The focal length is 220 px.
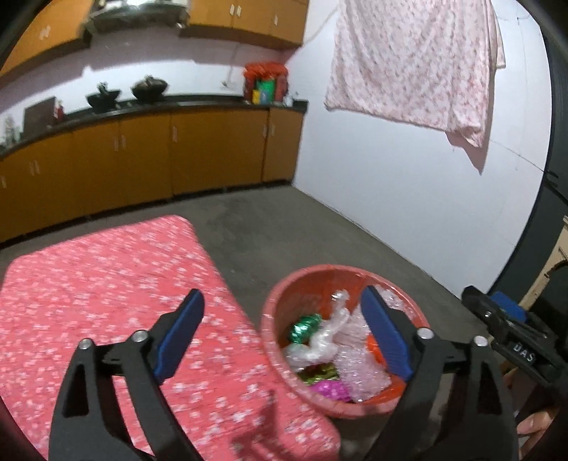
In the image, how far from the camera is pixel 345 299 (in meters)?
0.356

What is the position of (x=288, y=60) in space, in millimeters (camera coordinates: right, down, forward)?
(56, -1743, 1759)

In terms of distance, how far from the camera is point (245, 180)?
1.826 metres

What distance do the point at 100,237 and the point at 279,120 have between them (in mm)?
1672

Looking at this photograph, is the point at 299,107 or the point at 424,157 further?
the point at 299,107

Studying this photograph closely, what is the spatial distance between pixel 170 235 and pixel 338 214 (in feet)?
4.974

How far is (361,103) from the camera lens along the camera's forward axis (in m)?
1.299

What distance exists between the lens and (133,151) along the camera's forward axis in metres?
1.164

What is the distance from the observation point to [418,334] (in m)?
0.068

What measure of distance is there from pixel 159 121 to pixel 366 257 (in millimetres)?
1626

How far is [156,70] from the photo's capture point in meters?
1.289

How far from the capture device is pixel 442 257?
1071 millimetres

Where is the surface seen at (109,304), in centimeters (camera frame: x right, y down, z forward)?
(-26.0, 11.1, 23.5)

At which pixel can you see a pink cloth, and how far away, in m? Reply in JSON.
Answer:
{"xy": [408, 67], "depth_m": 0.911}

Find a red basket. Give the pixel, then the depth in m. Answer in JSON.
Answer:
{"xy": [273, 309], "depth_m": 0.287}

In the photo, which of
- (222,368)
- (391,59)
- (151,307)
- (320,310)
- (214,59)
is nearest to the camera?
(222,368)

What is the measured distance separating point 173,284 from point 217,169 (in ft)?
4.873

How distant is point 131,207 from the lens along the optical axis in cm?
140.6

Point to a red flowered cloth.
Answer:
(89,284)

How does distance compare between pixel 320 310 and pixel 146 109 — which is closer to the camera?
pixel 320 310

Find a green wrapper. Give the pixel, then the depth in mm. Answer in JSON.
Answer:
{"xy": [304, 326], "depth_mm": 383}

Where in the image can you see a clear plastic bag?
(325,342)
